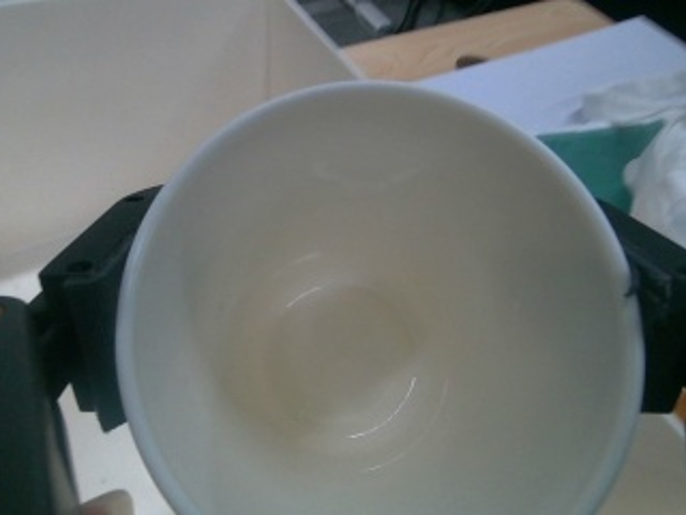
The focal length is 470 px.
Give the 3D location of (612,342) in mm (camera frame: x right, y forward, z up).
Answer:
(40, 71, -13)

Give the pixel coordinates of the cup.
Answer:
[344, 322]

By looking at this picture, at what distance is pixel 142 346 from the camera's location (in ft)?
0.219

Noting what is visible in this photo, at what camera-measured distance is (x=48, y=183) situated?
26.5 centimetres

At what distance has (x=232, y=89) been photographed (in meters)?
0.289

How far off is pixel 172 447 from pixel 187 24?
24.7 centimetres

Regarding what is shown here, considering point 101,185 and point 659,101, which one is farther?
point 659,101

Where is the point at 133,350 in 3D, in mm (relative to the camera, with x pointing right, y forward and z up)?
(-30, 65, -13)

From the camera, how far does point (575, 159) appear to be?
0.390m

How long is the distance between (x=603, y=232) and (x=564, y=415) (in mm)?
29

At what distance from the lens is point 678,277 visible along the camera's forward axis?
0.065 metres

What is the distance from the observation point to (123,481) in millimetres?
222

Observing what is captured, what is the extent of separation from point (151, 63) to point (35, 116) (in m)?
0.067

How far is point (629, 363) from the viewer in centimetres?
6.7

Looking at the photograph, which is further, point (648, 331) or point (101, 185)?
point (101, 185)

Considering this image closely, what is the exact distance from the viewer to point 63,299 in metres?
0.065

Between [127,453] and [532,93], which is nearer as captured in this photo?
[127,453]

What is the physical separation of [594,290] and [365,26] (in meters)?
1.835
